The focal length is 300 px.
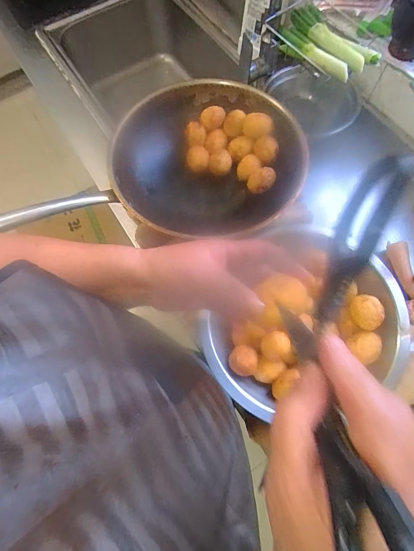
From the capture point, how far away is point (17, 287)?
0.714 ft

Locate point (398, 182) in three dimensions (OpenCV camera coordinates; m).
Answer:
(0.401, -0.195, 0.623)

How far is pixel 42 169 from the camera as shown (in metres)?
2.03

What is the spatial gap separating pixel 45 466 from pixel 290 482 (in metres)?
0.12

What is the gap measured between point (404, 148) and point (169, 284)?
614 millimetres

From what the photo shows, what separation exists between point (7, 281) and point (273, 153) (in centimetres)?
47.4

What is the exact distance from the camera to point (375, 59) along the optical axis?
503 mm

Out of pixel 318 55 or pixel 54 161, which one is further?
pixel 54 161

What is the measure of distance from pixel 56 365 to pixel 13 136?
89.92 inches

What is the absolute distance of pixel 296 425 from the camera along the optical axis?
14.4 cm

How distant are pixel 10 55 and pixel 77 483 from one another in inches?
84.85

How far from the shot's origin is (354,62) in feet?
1.65

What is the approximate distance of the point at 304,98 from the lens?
70.8 centimetres

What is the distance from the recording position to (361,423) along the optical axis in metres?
0.13

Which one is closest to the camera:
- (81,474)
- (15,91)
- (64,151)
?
(81,474)

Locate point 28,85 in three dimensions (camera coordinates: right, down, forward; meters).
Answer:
(-1.042, -1.116, 1.750)

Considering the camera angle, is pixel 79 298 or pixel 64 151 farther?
pixel 64 151

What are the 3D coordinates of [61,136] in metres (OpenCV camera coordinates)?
(-0.960, -0.918, 1.978)

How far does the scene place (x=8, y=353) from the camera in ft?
0.58

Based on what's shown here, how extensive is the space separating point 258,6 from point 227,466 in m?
0.87

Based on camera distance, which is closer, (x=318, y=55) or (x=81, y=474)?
(x=81, y=474)

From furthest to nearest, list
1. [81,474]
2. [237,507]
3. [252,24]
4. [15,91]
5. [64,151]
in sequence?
[64,151] → [15,91] → [252,24] → [237,507] → [81,474]

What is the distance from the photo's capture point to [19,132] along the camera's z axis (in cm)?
191.5
